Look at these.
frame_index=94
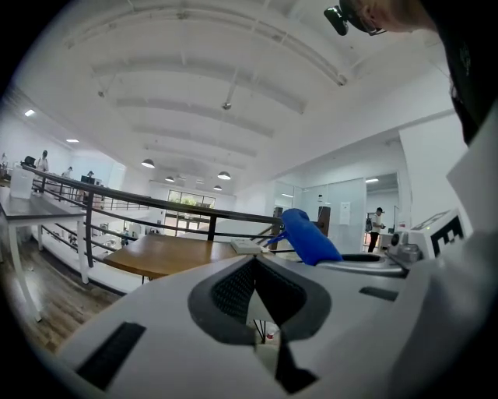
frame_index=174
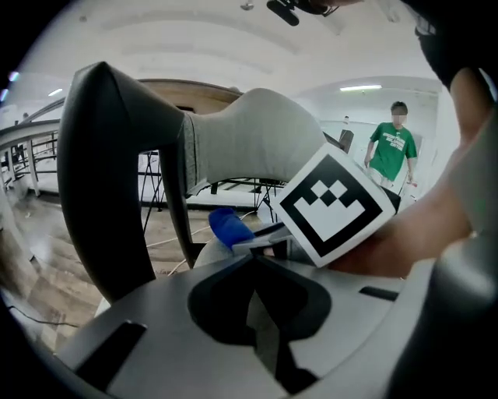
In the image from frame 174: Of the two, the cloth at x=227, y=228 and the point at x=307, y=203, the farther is the cloth at x=227, y=228.
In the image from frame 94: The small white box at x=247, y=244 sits 0.88 m from the camera.
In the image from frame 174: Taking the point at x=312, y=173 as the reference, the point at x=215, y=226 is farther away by 0.13 m.
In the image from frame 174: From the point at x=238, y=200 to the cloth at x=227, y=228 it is 0.92 m.
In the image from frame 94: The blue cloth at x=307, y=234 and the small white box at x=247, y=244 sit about 0.81 m from each other.
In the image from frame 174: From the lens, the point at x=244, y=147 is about 0.26 m away.
